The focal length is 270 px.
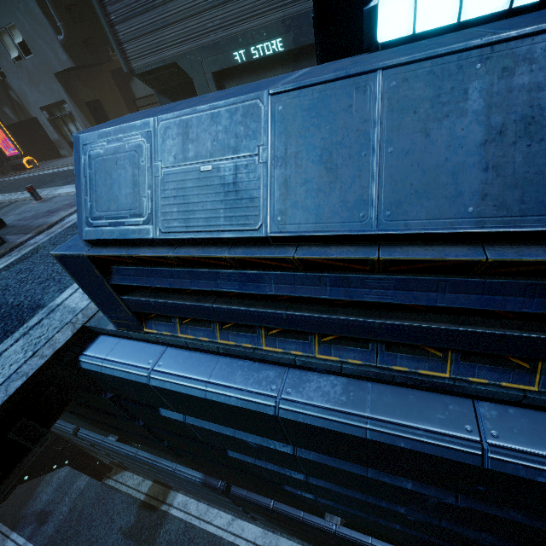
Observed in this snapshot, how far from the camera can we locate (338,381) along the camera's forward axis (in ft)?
7.93

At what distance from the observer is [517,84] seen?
1.28m

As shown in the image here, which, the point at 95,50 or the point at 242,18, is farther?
the point at 95,50

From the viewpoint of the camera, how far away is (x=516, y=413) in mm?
1948

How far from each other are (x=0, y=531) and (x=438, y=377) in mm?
21067

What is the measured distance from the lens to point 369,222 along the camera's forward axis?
5.10 feet

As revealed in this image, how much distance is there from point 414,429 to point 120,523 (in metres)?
16.1

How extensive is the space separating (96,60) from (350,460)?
21521 mm

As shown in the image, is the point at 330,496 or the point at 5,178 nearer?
the point at 330,496

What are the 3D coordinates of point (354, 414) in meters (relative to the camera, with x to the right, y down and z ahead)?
(0.65, 1.13, 2.18)

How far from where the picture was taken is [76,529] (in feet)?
40.2

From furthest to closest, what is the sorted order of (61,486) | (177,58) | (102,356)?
1. (61,486)
2. (177,58)
3. (102,356)

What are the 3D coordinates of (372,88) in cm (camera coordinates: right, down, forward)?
(55, -102, 151)

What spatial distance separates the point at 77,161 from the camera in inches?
104

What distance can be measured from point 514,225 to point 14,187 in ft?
62.8

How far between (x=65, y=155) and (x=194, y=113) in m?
22.1

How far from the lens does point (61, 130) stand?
17391mm

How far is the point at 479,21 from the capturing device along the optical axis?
195cm

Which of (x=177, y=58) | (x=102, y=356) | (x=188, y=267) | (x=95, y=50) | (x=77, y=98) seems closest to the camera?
(x=188, y=267)

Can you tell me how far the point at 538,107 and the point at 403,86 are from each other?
607 millimetres

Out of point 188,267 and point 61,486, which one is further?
point 61,486

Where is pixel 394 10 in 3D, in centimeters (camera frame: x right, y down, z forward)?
(90, -193, 201)

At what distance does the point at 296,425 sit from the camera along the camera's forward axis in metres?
2.39
